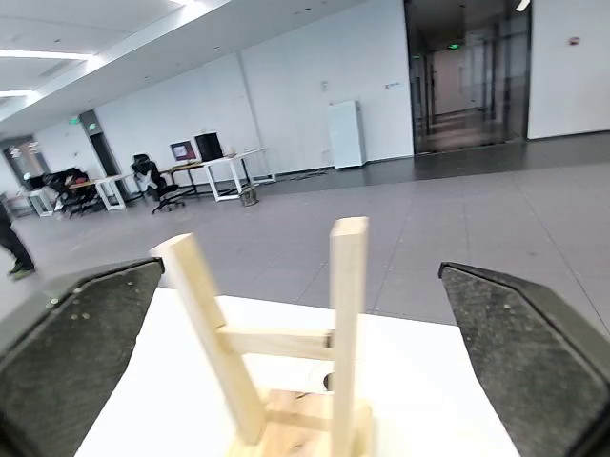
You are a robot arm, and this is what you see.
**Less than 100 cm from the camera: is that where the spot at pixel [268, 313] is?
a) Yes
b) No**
a

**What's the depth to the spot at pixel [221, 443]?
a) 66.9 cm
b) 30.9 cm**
b

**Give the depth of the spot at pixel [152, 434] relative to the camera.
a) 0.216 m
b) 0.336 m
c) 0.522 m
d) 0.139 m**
b

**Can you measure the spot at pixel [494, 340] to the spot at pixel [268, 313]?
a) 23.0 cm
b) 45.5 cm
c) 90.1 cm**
b

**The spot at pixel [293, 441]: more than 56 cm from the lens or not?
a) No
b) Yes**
a

